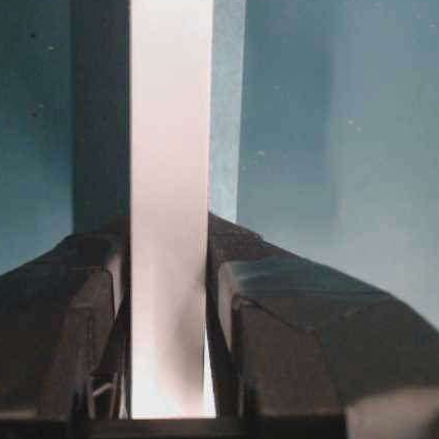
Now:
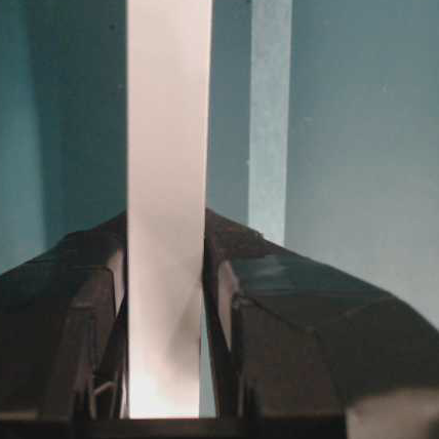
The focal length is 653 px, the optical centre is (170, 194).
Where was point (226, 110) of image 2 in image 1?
hidden
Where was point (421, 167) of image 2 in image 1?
[382, 227]
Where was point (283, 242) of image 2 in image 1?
hidden
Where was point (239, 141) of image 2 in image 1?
hidden
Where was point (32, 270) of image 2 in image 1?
on the gripper
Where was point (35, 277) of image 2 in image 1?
on the gripper
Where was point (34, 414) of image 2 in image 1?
on the gripper
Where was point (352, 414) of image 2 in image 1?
on the gripper
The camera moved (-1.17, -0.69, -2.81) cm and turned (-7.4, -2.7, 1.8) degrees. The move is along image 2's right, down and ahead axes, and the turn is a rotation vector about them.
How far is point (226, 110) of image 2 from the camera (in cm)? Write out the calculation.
In image 1: hidden, so can't triangulate
Depth ≈ 18.2 cm
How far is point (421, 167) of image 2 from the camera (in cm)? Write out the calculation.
In image 1: (382, 227)
Lens distortion: small
Without the rotation = (382, 227) rotated by (7.4, 2.7, -1.8) degrees = (417, 135)
Disparity in y = 135 - 167 = -32 px
Pixels from centre = 135 - 194 = -59 px
Depth = (focal length · move down - pixels from centre · move ahead) / disparity = (653 · (-0.69) - (-59) · (-2.81)) / (-32) = (-450.57 - 165.79) / (-32) = -616.36 / (-32) = 19.3 cm
